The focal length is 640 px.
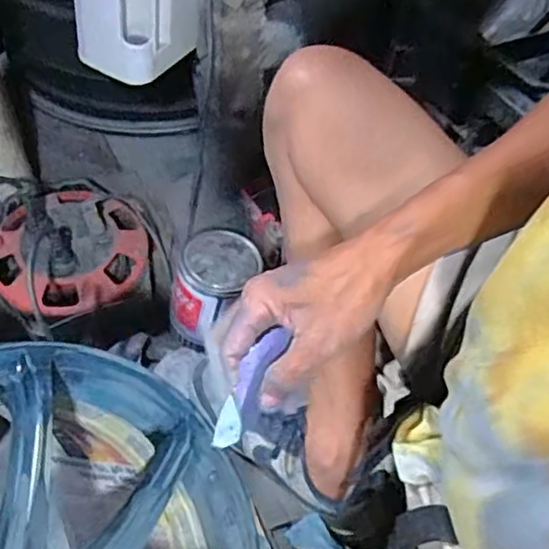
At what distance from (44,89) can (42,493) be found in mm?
841

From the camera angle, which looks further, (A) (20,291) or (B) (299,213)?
(A) (20,291)

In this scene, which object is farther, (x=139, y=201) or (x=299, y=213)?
(x=139, y=201)

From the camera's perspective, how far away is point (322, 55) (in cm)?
57.2

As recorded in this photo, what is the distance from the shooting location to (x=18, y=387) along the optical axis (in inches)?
13.84

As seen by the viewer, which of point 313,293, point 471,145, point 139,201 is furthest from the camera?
point 139,201

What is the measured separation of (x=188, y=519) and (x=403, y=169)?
0.337 m

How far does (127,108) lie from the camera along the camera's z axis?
102.5 centimetres

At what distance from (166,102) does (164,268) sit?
0.315m

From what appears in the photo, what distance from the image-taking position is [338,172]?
0.555 meters

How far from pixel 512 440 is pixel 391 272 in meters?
0.138

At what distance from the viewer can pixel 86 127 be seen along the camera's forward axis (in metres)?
1.024

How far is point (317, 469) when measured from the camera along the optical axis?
668 millimetres

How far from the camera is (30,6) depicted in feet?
2.937

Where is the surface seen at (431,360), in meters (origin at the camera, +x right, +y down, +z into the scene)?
(0.126, 0.070, 0.532)

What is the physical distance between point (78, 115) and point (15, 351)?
76.2 centimetres

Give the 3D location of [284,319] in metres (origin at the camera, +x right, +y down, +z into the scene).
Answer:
(0.006, 0.030, 0.420)

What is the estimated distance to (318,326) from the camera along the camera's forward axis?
0.405m

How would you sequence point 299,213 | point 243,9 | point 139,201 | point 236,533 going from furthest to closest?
point 139,201 > point 243,9 > point 299,213 > point 236,533

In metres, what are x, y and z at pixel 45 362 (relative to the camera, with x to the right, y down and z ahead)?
(-0.134, 0.051, 0.358)

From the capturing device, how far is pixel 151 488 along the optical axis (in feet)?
1.393

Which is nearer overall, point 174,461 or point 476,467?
point 476,467

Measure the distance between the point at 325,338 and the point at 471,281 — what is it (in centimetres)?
16.5
